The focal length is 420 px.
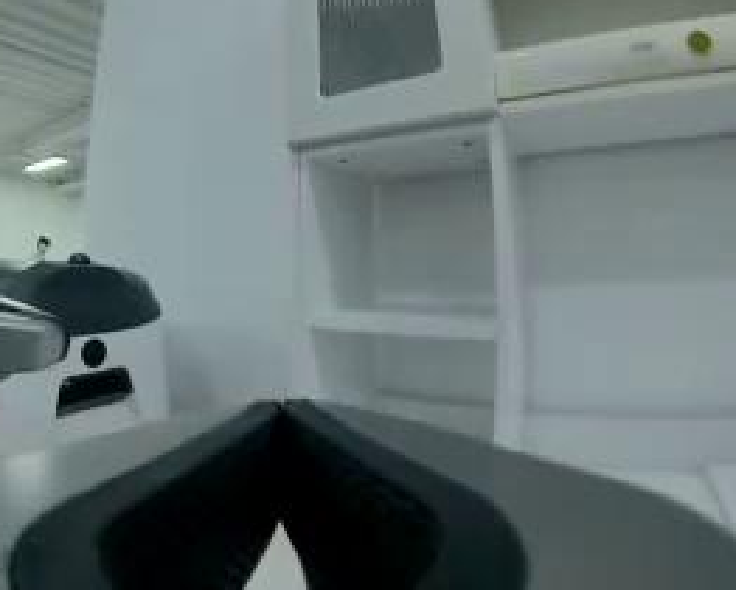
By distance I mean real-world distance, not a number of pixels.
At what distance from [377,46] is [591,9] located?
1.286 ft

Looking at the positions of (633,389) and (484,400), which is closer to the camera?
(633,389)

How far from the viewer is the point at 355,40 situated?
0.516m

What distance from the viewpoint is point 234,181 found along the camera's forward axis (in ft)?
3.128

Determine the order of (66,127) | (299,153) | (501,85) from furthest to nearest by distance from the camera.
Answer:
(66,127)
(299,153)
(501,85)

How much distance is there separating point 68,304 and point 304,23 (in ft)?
2.066

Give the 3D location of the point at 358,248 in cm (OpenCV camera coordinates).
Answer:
(-1.6, -7.9, 73.2)

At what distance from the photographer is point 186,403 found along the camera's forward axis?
3.592 ft

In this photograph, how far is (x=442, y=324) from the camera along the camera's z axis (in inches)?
21.07

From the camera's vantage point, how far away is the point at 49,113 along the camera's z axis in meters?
3.166

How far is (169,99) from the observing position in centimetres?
104.6

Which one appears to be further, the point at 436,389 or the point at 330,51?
the point at 436,389

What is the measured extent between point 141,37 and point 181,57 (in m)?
0.278

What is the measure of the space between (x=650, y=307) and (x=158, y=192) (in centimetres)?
117.5

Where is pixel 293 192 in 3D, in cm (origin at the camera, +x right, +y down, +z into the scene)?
(-10.5, -14.6, 59.1)

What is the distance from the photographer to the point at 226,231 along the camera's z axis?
98.0 cm

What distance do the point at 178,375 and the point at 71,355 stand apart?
47.5 cm

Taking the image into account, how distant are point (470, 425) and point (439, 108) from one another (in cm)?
53.0

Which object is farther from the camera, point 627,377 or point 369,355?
point 369,355

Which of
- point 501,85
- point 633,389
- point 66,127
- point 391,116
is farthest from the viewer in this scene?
point 66,127

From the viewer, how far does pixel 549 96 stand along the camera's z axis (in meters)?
0.438

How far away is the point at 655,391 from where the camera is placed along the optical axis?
0.632 meters

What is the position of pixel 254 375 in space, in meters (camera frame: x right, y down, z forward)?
(-0.257, 0.191, 0.971)
